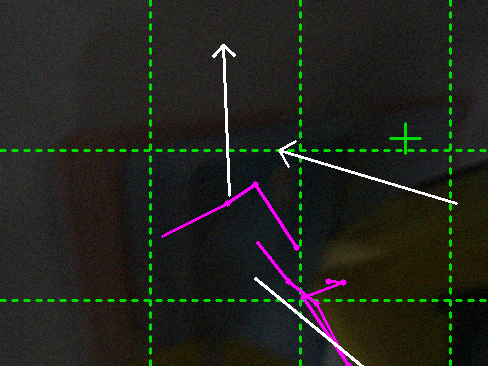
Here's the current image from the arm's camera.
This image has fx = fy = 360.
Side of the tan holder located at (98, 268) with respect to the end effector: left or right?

left

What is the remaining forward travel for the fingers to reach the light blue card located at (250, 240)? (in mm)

10

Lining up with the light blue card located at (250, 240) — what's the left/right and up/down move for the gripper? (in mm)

right 10; up 29

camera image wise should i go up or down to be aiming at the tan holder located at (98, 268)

up

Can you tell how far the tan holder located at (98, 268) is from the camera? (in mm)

79

